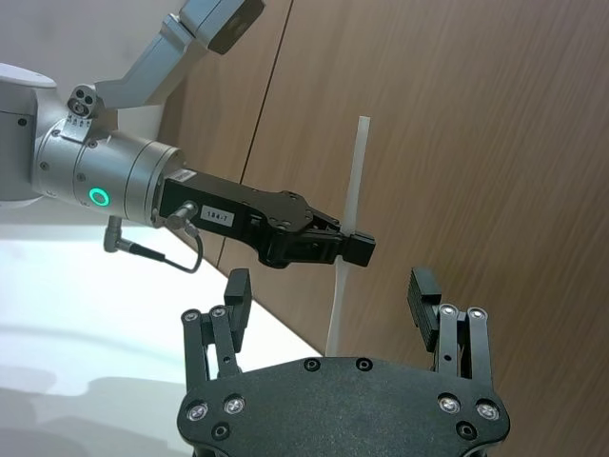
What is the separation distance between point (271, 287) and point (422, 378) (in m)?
0.56

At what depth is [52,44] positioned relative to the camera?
804mm

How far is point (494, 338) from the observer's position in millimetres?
400

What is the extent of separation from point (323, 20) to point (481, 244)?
0.45 meters

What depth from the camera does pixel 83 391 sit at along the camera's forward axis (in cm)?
37.5

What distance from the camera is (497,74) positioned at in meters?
0.42

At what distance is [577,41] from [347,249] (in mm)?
332

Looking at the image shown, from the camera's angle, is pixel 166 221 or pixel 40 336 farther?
pixel 40 336

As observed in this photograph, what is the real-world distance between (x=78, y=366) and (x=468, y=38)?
1.921 feet

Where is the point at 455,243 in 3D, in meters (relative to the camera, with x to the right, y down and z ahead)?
(0.174, 0.017, 0.435)

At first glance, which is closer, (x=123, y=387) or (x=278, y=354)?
(x=123, y=387)

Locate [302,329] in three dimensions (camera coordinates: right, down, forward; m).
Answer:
(-0.007, 0.161, 0.595)

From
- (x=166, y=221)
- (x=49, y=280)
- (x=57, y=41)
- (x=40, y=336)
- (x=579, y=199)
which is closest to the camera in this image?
(x=166, y=221)

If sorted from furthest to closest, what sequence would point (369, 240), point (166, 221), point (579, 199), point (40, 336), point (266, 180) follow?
1. point (266, 180)
2. point (40, 336)
3. point (579, 199)
4. point (369, 240)
5. point (166, 221)

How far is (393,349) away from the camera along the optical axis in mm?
477

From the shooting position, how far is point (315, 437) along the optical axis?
0.314 feet

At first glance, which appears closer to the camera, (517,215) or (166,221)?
(166,221)

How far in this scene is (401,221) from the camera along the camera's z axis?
0.48 metres

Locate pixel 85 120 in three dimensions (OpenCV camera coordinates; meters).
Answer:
(-0.141, -0.069, 0.235)

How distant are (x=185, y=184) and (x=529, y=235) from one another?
0.34 metres

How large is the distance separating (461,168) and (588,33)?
0.563ft

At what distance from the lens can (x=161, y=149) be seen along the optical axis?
0.25 meters

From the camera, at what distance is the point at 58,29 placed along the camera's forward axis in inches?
31.55
